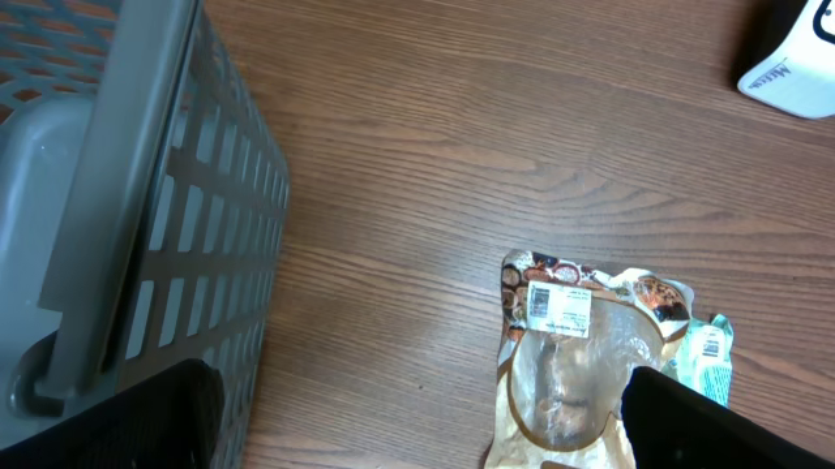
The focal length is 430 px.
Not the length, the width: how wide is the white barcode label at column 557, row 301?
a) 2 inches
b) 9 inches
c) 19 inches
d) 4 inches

a

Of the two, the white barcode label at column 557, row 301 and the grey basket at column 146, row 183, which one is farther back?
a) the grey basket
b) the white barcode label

b

